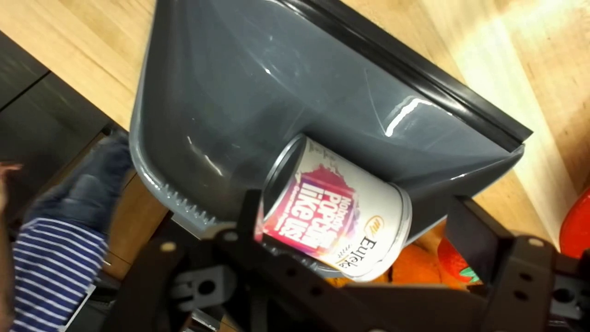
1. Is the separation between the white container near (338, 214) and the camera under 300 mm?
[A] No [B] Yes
B
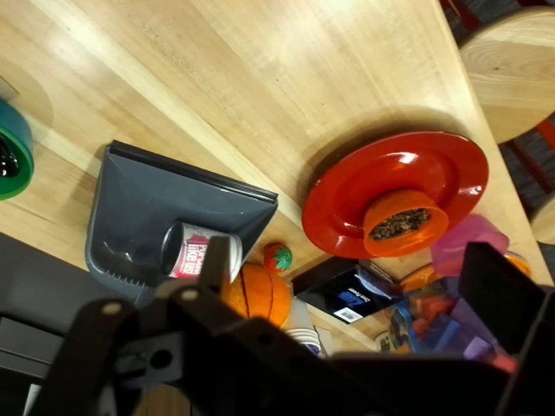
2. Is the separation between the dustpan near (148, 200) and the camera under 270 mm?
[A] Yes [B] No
B
